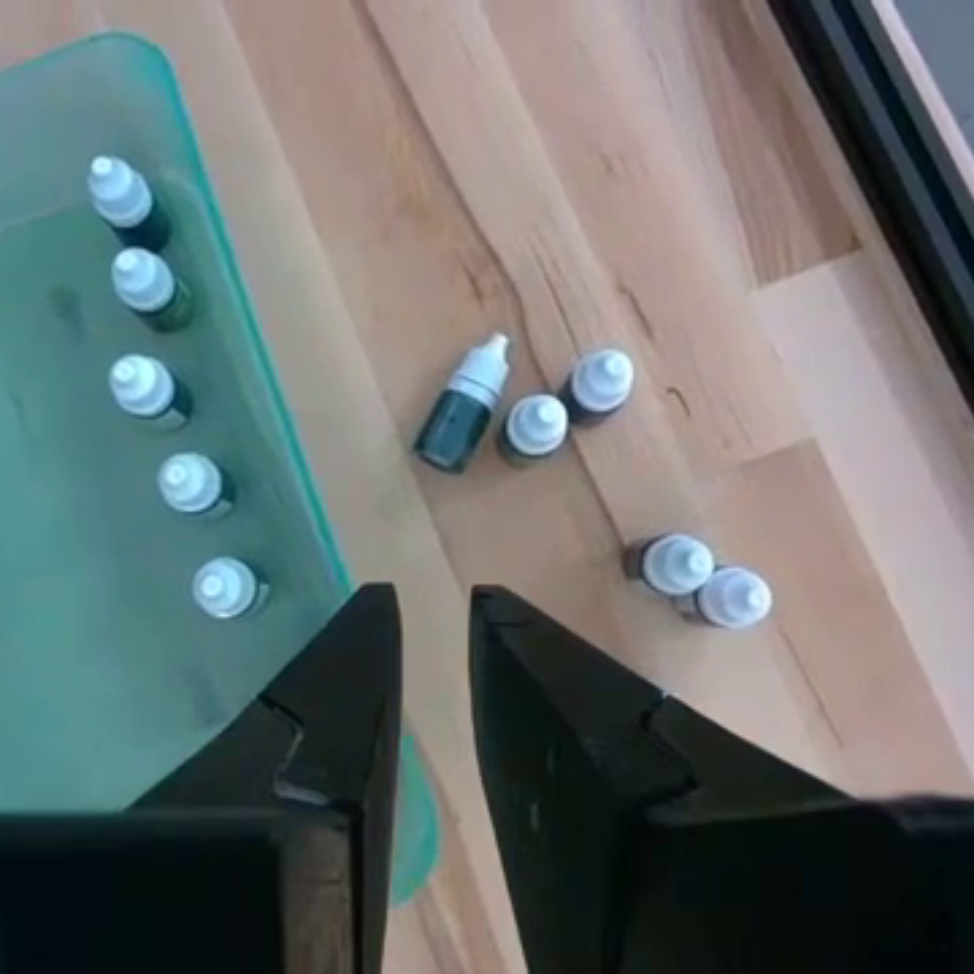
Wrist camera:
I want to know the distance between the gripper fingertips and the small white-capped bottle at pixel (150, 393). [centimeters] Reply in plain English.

Close to 18.5 centimetres.

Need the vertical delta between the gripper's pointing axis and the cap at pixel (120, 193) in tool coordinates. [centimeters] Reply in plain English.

Just 4.3 centimetres up.

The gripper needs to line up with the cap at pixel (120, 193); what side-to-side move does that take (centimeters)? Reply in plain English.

It comes to 8.8 centimetres left.

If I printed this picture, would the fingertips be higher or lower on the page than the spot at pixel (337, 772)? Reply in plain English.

In the picture, the fingertips appear higher than the spot at pixel (337, 772).

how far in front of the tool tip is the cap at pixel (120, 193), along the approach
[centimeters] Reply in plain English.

Estimated 19.6 centimetres.

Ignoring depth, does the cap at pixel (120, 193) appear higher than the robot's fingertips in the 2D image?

Yes.

